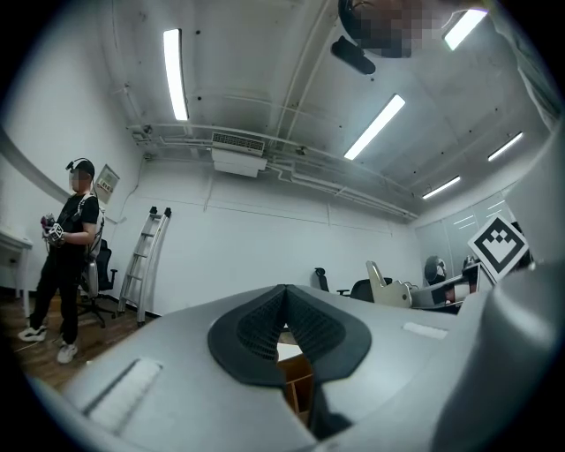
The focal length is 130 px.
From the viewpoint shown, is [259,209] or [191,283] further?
[259,209]

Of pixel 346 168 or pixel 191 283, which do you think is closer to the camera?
pixel 191 283

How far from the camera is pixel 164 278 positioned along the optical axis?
1715 millimetres

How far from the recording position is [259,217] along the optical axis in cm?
253.3

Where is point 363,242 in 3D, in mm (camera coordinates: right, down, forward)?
(1908, 405, 2980)

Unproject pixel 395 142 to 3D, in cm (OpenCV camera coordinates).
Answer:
(219.2, -165.0, 193.2)

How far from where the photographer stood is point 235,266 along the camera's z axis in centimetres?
215.5

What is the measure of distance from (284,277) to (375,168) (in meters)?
3.193

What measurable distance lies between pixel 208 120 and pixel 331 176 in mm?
2734

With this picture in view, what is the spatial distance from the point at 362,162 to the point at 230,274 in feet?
11.628

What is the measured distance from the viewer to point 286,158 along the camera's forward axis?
2462 mm

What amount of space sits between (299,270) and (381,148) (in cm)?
297.5

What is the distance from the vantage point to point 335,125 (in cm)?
197.5

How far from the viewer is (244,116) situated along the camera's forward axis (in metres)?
1.860

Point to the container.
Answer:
[298,381]

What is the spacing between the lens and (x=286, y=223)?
8.628 feet

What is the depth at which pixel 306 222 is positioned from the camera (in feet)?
9.028
